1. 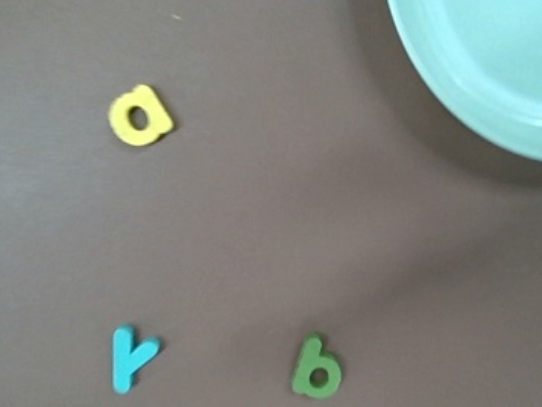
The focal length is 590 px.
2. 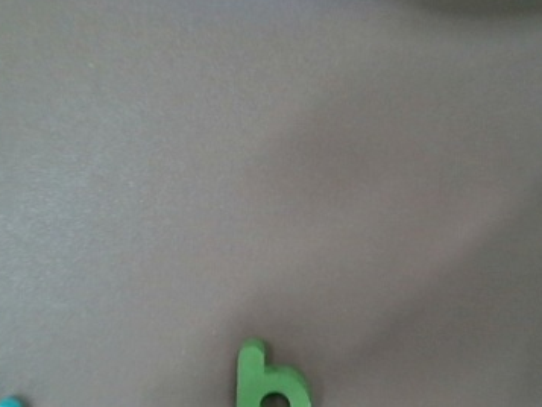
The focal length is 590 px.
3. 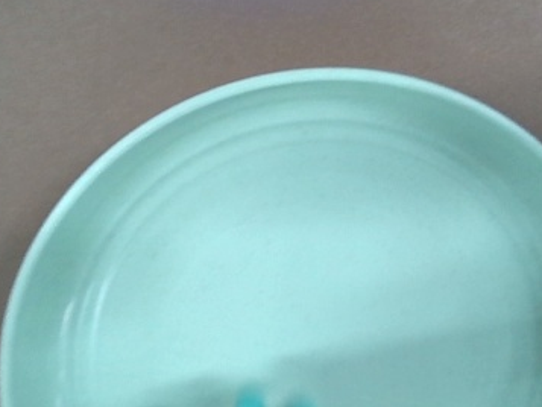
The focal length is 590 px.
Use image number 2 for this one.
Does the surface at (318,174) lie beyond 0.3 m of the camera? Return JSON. {"result": false}
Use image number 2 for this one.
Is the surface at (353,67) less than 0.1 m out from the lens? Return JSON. {"result": false}
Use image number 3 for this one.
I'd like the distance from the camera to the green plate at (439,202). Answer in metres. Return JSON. {"result_m": 0.186}
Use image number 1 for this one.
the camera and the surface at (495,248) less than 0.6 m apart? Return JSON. {"result": true}
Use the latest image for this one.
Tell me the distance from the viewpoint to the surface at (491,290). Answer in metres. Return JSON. {"result_m": 0.192}
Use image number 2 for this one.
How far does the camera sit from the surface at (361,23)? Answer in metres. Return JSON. {"result_m": 0.179}
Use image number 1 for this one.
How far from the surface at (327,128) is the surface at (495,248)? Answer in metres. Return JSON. {"result_m": 0.109}
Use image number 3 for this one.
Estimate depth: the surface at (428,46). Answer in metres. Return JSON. {"result_m": 0.188}
